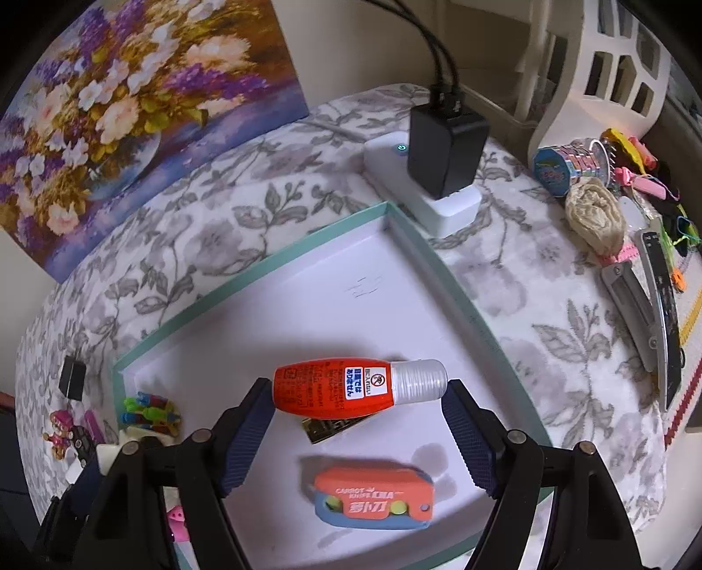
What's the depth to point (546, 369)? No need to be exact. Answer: 16 centimetres
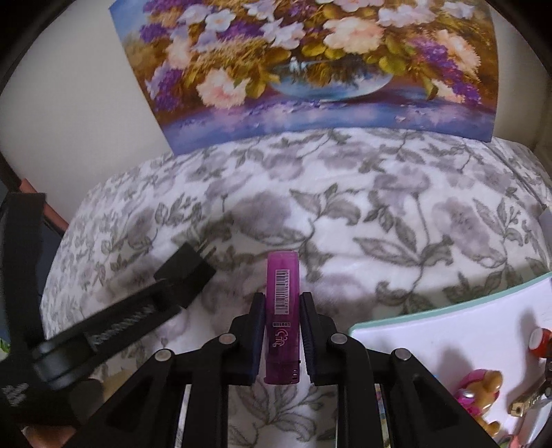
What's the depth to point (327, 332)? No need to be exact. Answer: 8 centimetres
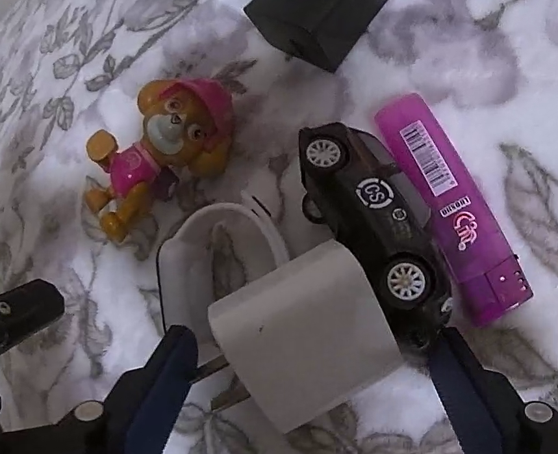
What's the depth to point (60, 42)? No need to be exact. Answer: 31 centimetres
